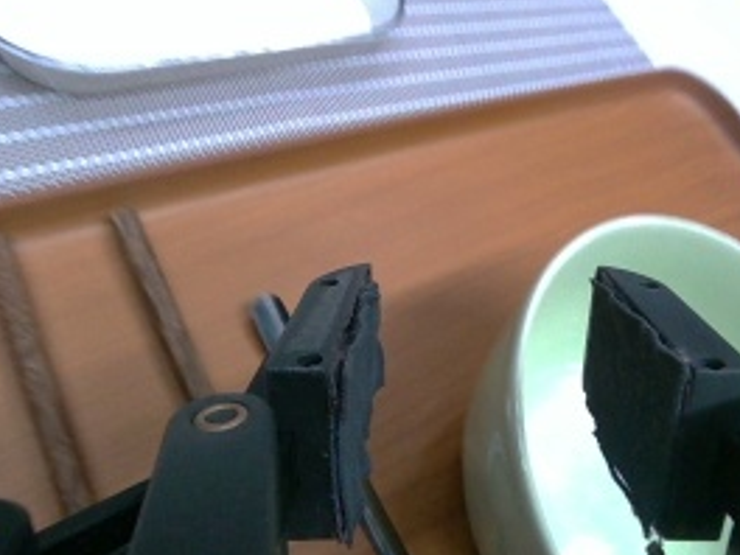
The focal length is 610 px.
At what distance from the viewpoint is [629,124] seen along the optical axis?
0.941 ft

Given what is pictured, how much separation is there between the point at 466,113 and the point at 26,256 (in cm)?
15.7

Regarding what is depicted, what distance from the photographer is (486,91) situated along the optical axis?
266mm

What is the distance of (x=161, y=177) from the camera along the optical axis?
0.594ft

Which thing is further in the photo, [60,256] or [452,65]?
[452,65]

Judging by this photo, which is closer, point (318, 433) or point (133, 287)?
point (318, 433)

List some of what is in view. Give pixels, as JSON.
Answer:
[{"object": "bowl", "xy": [562, 519]}]

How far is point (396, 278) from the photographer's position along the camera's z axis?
199mm

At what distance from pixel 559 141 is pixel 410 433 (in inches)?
6.04

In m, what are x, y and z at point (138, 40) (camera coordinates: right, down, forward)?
(-0.077, -0.080, 0.215)

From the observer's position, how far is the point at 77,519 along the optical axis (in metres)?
0.07

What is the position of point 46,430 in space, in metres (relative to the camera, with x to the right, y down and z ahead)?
(-0.074, 0.035, 0.145)

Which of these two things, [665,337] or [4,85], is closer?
[665,337]

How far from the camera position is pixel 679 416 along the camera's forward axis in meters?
0.07

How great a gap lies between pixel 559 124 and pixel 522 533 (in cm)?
20.4

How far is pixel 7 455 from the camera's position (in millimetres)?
141

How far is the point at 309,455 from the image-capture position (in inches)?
3.04

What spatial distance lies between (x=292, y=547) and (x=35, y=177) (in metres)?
0.12
